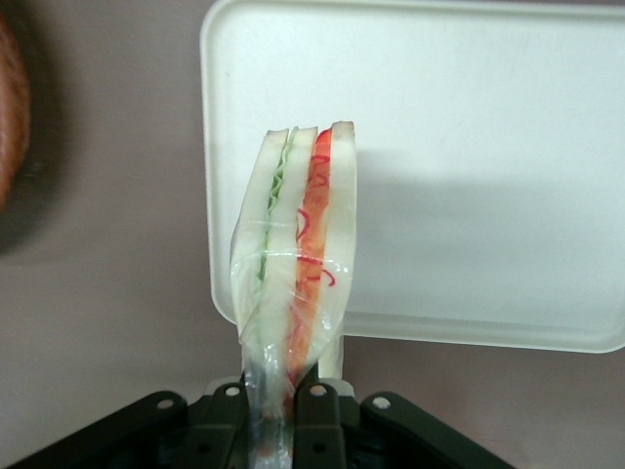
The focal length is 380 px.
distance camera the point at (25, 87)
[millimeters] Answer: Approximately 256 mm.
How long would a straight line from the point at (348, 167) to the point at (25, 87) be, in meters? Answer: Approximately 0.239 m.
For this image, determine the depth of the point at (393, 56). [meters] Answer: Approximately 0.274 m.
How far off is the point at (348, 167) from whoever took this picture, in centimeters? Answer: Approximately 16.7 cm.
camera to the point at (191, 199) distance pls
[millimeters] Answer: Approximately 321 mm.
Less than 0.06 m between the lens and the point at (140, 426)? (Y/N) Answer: N.
